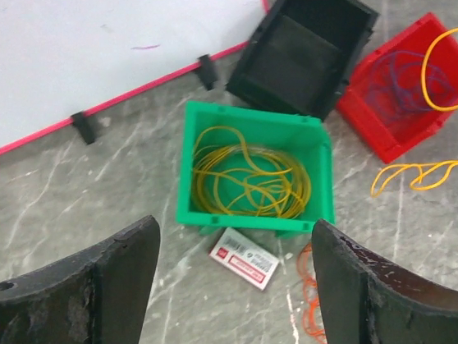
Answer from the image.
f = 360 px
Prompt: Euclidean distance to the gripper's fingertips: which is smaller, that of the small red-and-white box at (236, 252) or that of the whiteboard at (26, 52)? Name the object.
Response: small red-and-white box

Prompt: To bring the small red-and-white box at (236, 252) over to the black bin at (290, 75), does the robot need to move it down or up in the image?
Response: up

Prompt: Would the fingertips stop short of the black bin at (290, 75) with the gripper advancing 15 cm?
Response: Yes

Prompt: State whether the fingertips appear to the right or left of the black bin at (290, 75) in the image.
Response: left

